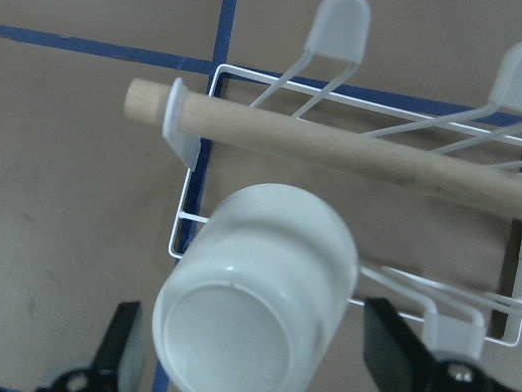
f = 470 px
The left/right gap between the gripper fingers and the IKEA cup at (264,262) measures 0.005 m right.
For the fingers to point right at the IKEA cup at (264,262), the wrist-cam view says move up.
